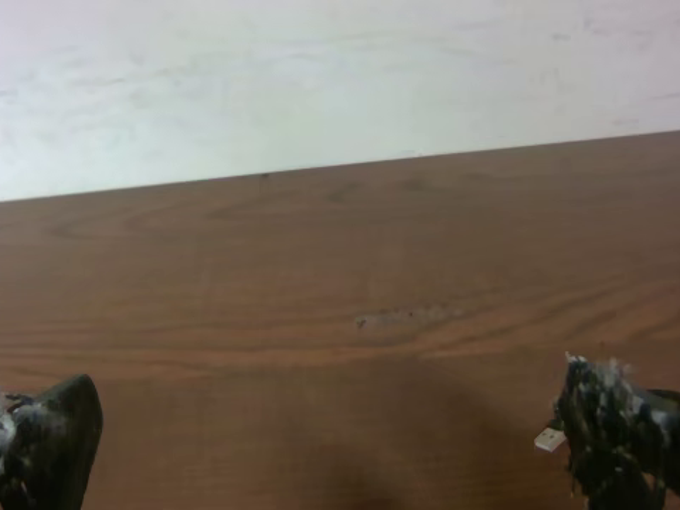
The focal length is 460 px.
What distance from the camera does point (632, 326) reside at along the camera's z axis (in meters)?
0.327

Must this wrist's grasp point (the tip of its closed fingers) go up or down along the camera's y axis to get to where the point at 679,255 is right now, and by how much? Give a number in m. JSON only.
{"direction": "up", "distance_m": 0.034}

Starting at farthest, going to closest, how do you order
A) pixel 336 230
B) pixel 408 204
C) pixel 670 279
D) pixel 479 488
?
1. pixel 408 204
2. pixel 336 230
3. pixel 670 279
4. pixel 479 488

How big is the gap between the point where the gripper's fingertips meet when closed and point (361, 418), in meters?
0.199

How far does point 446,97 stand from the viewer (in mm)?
563

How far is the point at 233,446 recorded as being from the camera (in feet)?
0.888

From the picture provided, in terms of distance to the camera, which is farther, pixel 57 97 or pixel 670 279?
pixel 57 97

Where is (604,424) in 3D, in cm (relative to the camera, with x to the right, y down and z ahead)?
(4.6, 2.9, 8.1)

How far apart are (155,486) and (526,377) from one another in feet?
0.763

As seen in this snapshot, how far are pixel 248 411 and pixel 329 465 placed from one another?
0.065 meters

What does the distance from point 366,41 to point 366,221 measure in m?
0.215

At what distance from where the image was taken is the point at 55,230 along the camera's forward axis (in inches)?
20.49

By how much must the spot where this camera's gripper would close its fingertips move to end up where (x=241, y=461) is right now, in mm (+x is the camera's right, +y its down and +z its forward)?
(-52, 85, 168)

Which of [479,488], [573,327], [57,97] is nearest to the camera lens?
[479,488]

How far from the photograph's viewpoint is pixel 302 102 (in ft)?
1.830

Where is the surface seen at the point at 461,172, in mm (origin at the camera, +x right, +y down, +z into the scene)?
(144, -99, 557)

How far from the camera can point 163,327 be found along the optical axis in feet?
1.196

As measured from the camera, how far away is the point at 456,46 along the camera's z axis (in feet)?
1.748

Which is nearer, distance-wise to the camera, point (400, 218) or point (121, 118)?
point (400, 218)

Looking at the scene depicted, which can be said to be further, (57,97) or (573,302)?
(57,97)

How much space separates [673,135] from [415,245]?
1.338 ft

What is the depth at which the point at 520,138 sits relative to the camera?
23.40 inches

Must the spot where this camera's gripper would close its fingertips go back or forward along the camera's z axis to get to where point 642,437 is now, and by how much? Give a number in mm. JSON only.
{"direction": "back", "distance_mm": 21}

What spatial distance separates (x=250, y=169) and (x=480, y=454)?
17.87 inches

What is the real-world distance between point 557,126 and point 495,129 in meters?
0.078

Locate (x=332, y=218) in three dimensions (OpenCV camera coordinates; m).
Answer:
(-0.009, -0.038, 0.488)

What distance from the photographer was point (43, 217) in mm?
552
